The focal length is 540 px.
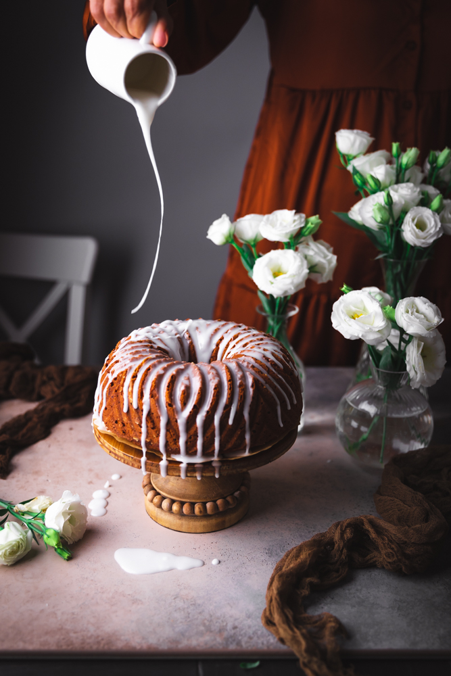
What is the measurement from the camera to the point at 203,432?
0.81 m

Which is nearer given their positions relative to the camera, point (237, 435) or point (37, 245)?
point (237, 435)

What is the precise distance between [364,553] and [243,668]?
0.90ft

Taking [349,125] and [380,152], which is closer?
[380,152]

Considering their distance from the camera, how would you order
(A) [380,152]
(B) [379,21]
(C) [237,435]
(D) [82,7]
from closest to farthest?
(C) [237,435], (A) [380,152], (B) [379,21], (D) [82,7]

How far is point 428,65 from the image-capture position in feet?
4.68

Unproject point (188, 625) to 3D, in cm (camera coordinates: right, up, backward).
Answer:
(-5, -39, -74)

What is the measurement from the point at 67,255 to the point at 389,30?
4.68ft

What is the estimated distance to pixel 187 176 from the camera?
2191 millimetres

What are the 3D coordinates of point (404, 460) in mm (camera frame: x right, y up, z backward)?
(334, -228, -1014)

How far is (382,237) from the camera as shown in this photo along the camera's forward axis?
111 centimetres

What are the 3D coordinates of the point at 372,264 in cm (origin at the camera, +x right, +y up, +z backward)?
(41, 21, -153)

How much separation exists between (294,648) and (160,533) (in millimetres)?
304

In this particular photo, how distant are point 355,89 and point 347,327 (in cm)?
88

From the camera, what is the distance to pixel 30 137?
2148 millimetres

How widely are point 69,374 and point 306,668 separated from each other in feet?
2.95

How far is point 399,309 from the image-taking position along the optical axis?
0.91m

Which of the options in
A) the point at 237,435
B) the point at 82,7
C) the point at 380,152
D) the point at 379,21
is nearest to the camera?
the point at 237,435

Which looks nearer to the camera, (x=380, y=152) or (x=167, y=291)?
(x=380, y=152)

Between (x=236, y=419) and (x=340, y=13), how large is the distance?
3.83 ft

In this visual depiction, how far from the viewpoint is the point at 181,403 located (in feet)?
2.66

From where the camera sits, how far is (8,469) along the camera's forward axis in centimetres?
106

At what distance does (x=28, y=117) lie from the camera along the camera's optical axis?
2.12 meters
